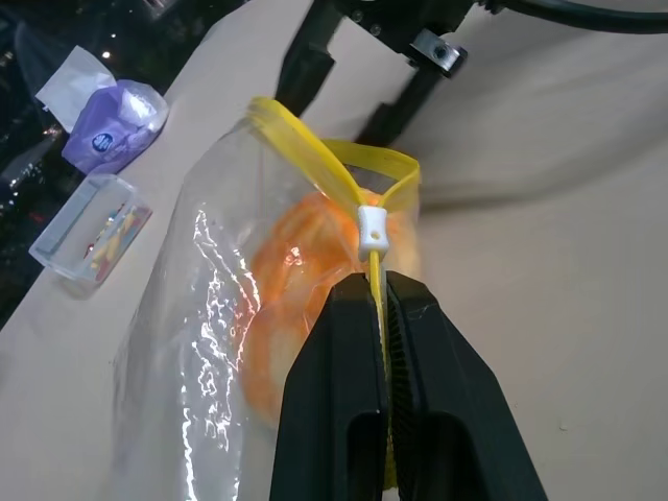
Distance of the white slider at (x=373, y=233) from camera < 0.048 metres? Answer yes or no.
No.
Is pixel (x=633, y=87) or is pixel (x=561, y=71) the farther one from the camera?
pixel (x=561, y=71)
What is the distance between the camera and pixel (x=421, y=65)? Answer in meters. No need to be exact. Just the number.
0.17
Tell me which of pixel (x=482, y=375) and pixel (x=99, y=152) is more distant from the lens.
pixel (x=99, y=152)
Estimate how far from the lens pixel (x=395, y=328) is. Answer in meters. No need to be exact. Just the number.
0.08
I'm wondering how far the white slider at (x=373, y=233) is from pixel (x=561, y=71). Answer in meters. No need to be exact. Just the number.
0.15
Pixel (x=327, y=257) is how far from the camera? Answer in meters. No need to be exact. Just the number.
0.13
